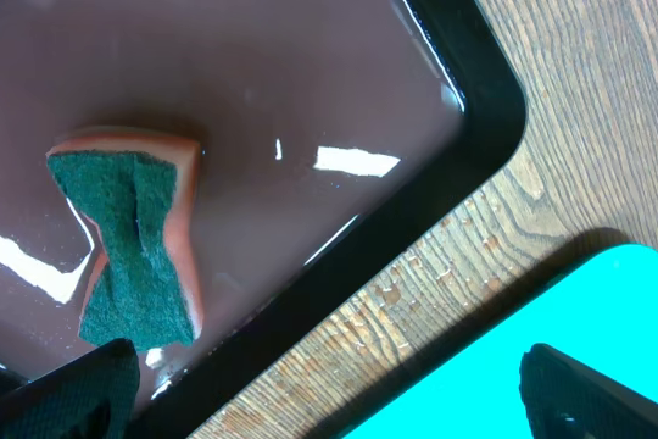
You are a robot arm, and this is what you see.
Is the sponge at 134,244 to the left or right of the maroon tray at 304,99 in the image?
A) left
B) right
Answer:
A
With respect to the picture, does the sponge at 134,244 head down or up to reach the maroon tray at 304,99?
A) down
B) up
Answer:
B
